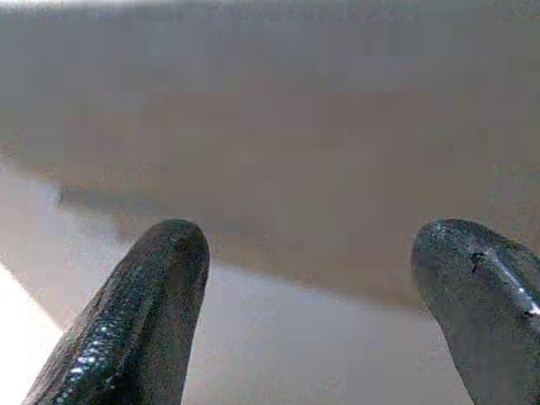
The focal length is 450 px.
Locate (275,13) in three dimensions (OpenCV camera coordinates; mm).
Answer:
(2, -66, 159)

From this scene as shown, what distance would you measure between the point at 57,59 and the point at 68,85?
15 millimetres

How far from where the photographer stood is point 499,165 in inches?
6.48

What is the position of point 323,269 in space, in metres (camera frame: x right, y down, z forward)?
(0.031, 0.039, 0.261)

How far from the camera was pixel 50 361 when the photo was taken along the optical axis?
0.203 ft

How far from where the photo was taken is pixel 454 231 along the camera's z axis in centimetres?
8.9

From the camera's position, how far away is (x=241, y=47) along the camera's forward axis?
0.174 m

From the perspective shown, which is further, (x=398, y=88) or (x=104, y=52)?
(x=104, y=52)

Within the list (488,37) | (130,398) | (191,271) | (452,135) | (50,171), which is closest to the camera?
(130,398)

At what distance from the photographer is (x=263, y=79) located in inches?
7.09

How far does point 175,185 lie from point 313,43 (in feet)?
0.427

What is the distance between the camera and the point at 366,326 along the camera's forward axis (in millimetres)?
290

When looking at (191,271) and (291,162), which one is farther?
(291,162)

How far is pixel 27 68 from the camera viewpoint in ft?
0.775

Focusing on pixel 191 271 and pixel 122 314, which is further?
pixel 191 271

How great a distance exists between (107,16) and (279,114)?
8.4cm

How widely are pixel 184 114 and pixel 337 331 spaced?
185 mm

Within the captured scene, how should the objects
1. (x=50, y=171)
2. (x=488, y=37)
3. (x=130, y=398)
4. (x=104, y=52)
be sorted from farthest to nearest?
1. (x=50, y=171)
2. (x=104, y=52)
3. (x=488, y=37)
4. (x=130, y=398)

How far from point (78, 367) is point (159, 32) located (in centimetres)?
15.8

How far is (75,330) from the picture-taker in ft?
0.212

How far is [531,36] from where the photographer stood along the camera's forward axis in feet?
0.430

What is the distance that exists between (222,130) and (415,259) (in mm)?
128

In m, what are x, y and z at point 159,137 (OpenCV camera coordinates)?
(-0.057, -0.034, 0.232)
